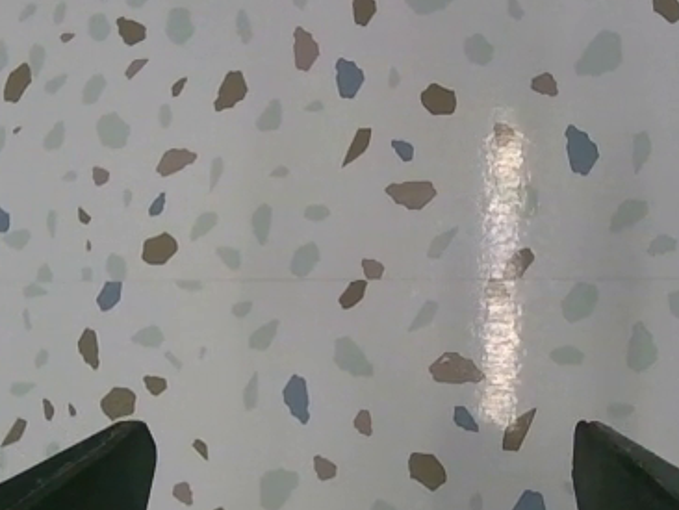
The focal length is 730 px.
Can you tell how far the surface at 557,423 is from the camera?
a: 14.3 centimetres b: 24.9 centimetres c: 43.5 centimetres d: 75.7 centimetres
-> b
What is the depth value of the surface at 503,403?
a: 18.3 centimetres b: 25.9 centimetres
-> b
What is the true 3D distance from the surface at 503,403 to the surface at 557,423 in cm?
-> 2.1 centimetres.
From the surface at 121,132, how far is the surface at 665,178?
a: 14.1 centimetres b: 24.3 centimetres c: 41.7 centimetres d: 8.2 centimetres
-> b
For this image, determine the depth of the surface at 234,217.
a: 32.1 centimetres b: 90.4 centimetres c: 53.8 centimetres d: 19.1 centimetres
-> a
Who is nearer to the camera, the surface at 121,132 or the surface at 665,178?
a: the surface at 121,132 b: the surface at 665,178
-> b
